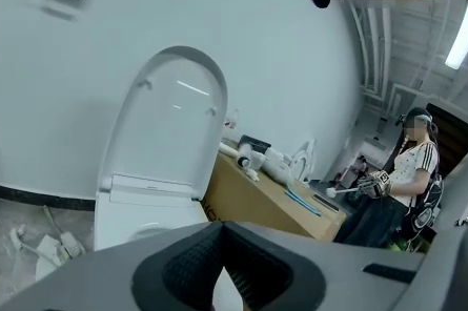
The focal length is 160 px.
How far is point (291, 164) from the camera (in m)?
1.18
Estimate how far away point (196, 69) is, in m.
0.53
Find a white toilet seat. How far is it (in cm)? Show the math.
Pixel: (174, 119)
Edges: (108, 142), (215, 161)
Size in pixels = √((215 − 108)² + (161 − 142)²) = 109 px
True size ≈ 38.4 cm
Depth = focal length × true size ÷ size in pixels = 160 × 38.4 ÷ 109 = 56.4 cm
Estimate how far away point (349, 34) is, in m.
1.43
